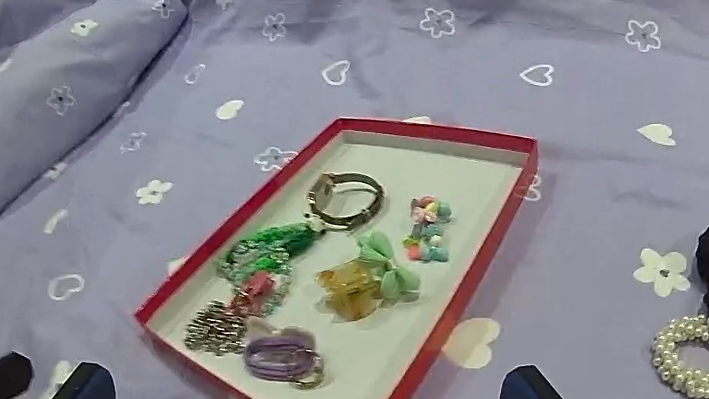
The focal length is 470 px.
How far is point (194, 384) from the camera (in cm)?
30.8
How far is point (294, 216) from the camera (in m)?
0.420
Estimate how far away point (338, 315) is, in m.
0.320
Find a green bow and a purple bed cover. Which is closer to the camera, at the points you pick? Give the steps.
Green bow: pixel (398, 282), depth ≈ 30.5 cm
Purple bed cover: pixel (2, 116), depth ≈ 57.2 cm
Comparison: 30.5 < 57.2
Closer: green bow
